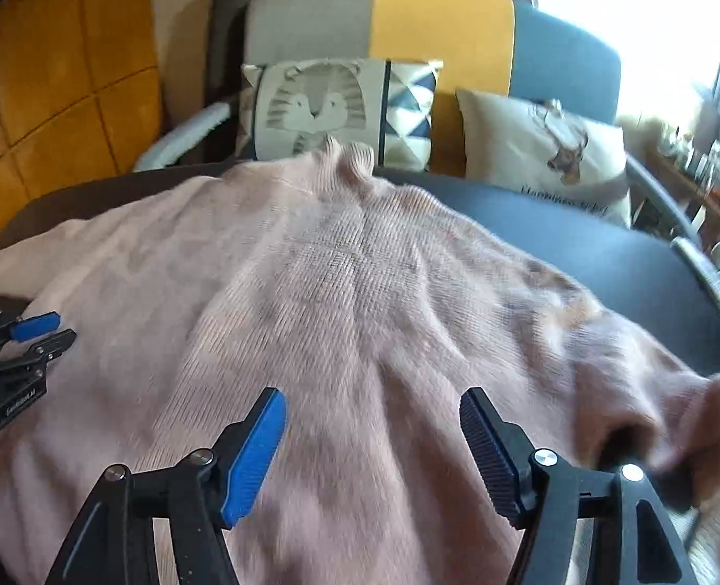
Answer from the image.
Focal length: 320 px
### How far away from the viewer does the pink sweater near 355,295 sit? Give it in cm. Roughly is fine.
23 centimeters

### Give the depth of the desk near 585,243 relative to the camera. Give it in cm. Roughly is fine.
31 centimeters

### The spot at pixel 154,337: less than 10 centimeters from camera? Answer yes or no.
no

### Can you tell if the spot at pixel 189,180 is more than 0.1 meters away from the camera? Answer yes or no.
yes

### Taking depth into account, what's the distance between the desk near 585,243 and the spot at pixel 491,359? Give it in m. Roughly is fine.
0.24 meters

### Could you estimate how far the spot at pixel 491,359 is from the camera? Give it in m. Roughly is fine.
0.20 meters

